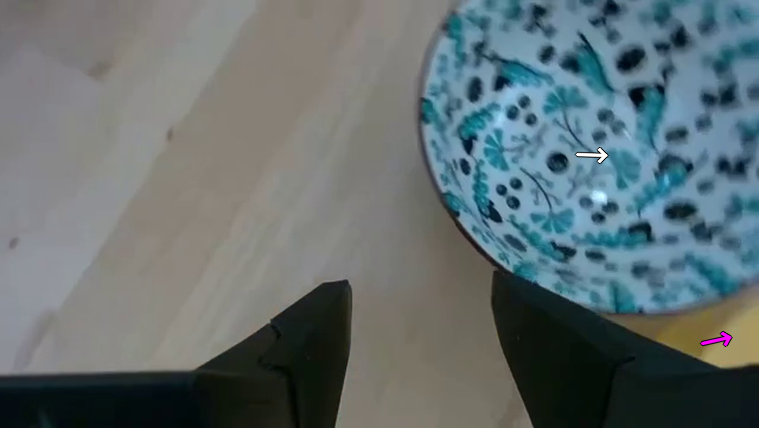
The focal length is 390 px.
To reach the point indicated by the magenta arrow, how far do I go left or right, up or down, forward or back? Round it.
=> right: 0.13 metres; down: 0.04 metres; forward: 0.03 metres
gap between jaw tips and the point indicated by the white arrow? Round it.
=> 0.11 metres
